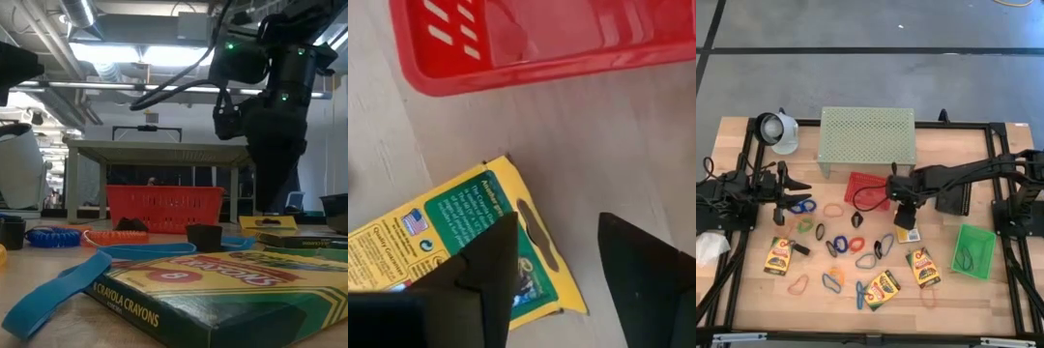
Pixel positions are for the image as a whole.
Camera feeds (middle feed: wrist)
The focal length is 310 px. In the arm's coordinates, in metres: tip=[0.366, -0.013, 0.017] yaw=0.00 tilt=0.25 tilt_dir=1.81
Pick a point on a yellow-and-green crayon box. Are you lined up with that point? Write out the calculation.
Yellow-and-green crayon box: at (434, 241)
Going straight down, the gripper lands at: (561, 206)
Gap right in the picture ~ -0.053 m
Gap up in the picture ~ -0.014 m
Picture right, in the arm's axes = (cos(yaw), sin(yaw)) = (cos(0.00), sin(0.00)) = (1.000, 0.000)
Picture up, in the arm's axes = (-sin(yaw), cos(yaw)) = (0.000, 1.000)
Move = gap right * picture right + gap up * picture up = -0.053 * (1.000, 0.000) + (-0.014) * (0.000, 1.000) = (-0.053, -0.014) m
Target = tip + move = (0.366, -0.013) + (-0.053, -0.014) = (0.313, -0.027) m
Distance to move = sqrt((-0.053)**2 + (-0.014)**2) = 0.055 m
Lined up (within 0.02 m)? 0.055 >= 0.02, so no
